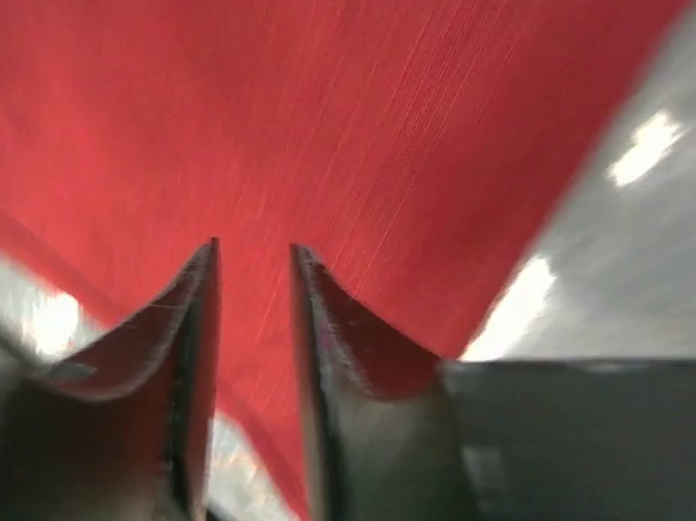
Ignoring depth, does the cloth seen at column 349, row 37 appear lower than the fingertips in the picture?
no
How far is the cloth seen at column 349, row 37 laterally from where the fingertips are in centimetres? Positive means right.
3.1
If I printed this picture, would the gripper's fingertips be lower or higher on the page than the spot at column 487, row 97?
lower
